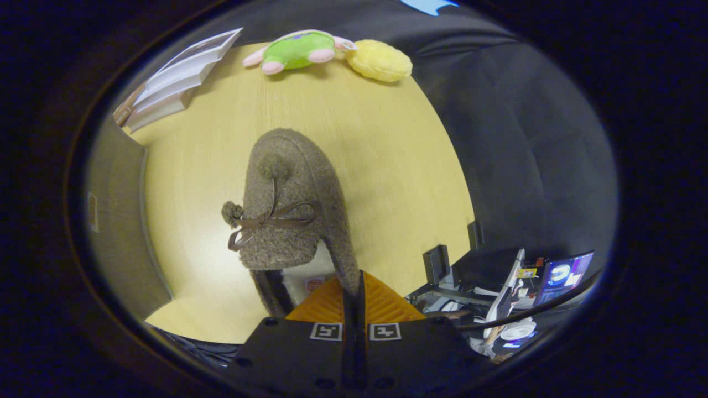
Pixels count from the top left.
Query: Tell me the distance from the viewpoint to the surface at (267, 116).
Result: 0.225 m
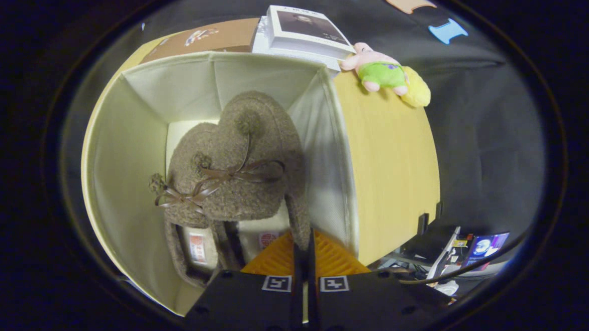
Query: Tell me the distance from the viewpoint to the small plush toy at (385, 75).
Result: 0.304 m
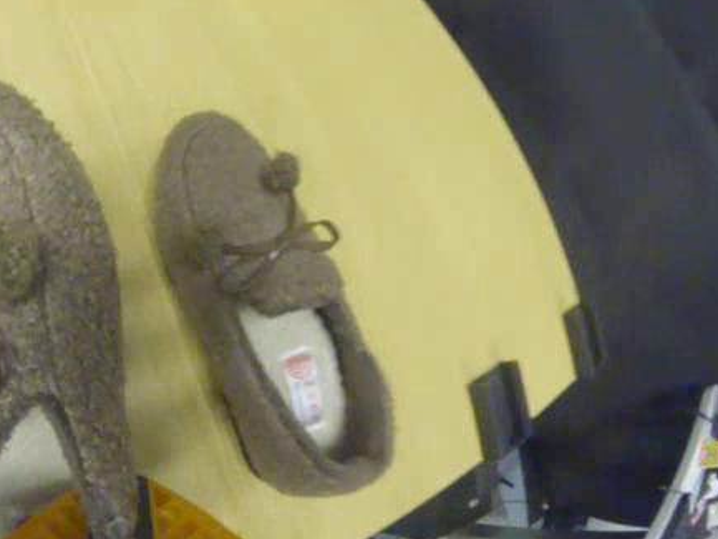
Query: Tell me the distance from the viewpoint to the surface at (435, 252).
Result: 0.414 m
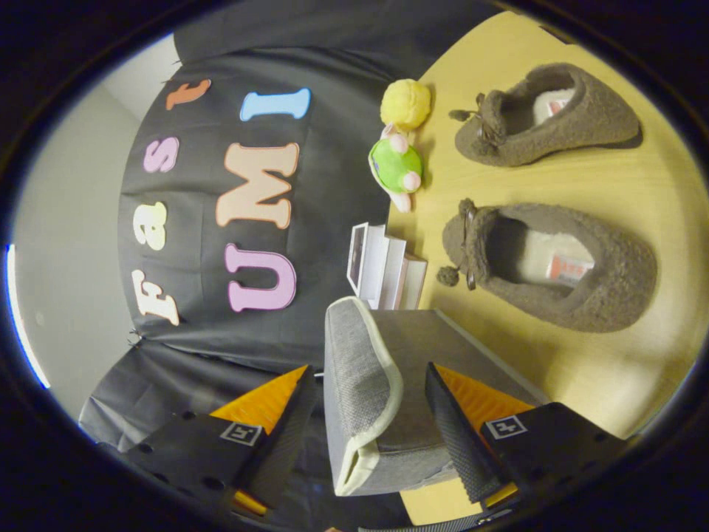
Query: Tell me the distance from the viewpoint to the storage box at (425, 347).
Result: 0.239 m
